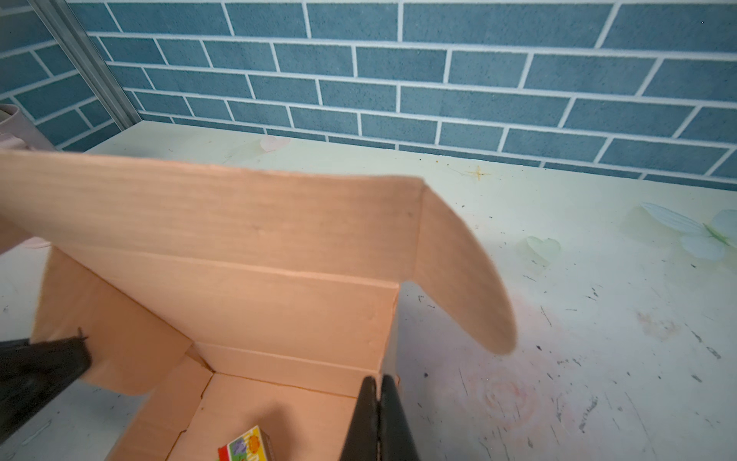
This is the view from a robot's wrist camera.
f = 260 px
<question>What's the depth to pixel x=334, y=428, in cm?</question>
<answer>17.7 centimetres</answer>
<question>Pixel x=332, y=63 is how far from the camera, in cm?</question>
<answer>37.1 centimetres</answer>
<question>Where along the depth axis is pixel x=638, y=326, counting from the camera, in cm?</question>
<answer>22.3 centimetres</answer>
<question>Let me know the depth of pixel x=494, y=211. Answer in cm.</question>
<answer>32.1 centimetres</answer>
